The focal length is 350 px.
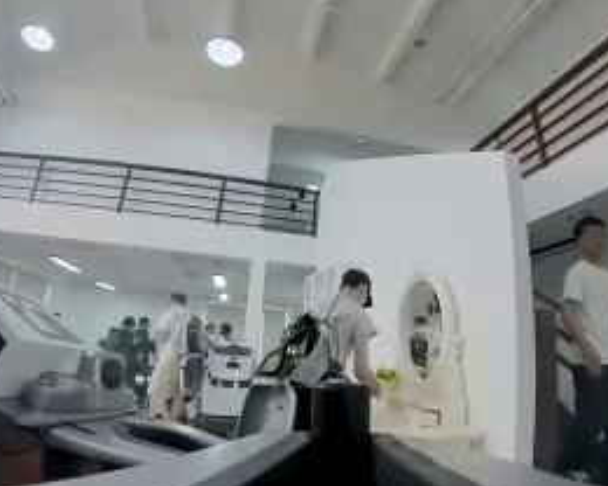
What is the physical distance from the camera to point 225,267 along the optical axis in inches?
227.79

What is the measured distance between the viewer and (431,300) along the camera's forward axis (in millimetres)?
1888

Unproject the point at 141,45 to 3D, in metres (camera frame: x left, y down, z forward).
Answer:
(3.006, -3.620, 5.875)

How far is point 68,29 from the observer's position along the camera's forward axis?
5.25 metres

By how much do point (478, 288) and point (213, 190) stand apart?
4.82 meters

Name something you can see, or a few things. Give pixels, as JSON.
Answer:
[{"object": "black cap", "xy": [340, 426]}]

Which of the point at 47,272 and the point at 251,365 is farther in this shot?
the point at 47,272

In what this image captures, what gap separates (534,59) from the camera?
16.949 feet

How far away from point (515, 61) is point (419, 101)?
197.2 cm

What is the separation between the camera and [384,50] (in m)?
5.93

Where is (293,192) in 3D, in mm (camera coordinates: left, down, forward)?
(186, -865, 6058)

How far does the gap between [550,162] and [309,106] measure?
4.36 meters

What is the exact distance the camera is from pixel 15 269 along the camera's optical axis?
19.824ft

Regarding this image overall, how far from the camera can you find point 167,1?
503.4 cm

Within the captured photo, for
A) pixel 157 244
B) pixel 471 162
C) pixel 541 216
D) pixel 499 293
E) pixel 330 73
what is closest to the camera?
pixel 499 293

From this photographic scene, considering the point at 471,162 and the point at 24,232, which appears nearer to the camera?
the point at 471,162

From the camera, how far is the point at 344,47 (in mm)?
5977

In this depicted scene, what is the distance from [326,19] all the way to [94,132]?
14.065 feet
